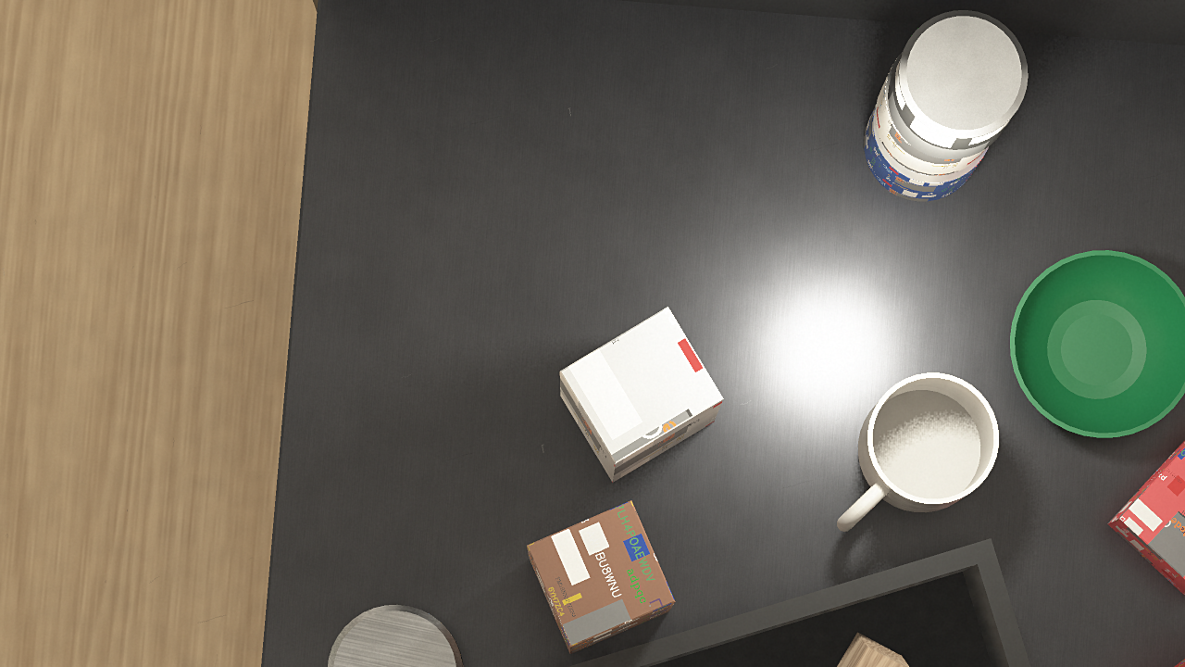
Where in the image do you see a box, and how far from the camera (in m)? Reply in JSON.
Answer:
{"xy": [601, 577], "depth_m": 2.978}

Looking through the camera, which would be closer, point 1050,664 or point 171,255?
point 1050,664

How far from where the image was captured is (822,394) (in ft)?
10.45

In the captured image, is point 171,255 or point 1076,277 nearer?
point 1076,277

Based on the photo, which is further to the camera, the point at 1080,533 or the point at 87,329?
the point at 87,329

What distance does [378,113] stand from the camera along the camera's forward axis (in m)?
3.20

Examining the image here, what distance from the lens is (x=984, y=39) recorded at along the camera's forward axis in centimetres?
287.2

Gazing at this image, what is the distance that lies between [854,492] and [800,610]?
0.15 metres

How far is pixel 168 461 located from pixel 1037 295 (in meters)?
1.12

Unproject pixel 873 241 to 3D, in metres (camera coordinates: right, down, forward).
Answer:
(0.179, -0.059, 3.194)

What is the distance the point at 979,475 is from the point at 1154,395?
0.14 meters

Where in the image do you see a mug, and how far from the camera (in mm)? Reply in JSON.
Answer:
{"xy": [924, 446], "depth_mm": 3179}

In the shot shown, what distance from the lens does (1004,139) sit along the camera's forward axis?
3.20 m

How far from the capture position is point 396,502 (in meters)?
3.18

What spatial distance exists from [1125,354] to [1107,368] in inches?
0.56

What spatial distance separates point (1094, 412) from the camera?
3172 mm

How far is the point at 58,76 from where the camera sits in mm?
4111

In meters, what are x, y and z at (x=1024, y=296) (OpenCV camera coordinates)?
(0.271, -0.023, 3.144)

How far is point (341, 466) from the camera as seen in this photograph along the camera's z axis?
3.18 meters
